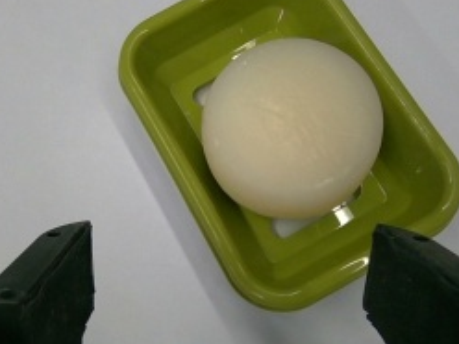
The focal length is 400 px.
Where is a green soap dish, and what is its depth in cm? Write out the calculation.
Position in the image: (287, 267)
Opposite edges: (180, 189), (390, 69)
Size in the image = sqrt((390 - 180)^2 + (189 - 69)^2) = 242 px
Real size: about 9.2 cm
Depth = focal length * real size / size in the image = 400 * 9.2 / 242 = 15.2 cm
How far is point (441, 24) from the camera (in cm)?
18.7
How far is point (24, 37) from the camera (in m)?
0.208
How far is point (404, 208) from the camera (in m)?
0.164
